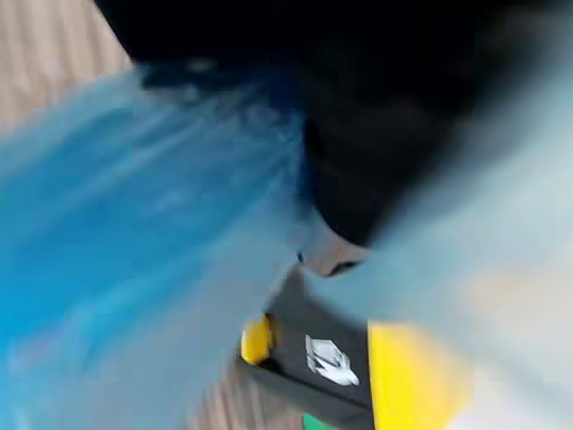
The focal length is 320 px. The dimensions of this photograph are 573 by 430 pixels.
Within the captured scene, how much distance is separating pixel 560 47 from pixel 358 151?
81 millimetres

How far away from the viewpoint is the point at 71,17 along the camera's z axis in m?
0.56

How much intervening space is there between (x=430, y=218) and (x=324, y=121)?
0.275ft

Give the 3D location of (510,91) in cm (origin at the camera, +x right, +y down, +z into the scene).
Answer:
(5.0, -2.7, 7.5)

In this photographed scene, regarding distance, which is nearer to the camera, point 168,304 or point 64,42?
point 168,304

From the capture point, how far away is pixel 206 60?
0.241 feet

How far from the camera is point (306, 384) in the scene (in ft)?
1.98

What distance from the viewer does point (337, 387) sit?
1.795 ft

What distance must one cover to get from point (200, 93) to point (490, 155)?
3.21 inches

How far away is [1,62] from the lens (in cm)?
48.5

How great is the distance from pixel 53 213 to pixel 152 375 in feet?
0.22

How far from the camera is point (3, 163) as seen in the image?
118 mm

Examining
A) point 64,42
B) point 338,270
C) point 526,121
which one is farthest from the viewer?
point 64,42

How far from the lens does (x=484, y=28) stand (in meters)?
0.06

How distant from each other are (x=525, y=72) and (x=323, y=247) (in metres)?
0.07

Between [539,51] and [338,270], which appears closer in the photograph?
[539,51]

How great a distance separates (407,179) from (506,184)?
0.199 ft

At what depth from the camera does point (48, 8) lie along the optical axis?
0.54 metres

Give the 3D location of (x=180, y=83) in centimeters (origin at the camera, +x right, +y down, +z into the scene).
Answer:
(-2.5, -3.1, 7.9)

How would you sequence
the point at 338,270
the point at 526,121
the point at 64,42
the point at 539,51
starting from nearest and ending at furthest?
1. the point at 539,51
2. the point at 526,121
3. the point at 338,270
4. the point at 64,42

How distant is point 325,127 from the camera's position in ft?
0.24

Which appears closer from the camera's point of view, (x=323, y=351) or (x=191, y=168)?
(x=191, y=168)

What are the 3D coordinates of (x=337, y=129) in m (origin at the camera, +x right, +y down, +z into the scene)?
(0.011, -0.019, 0.074)
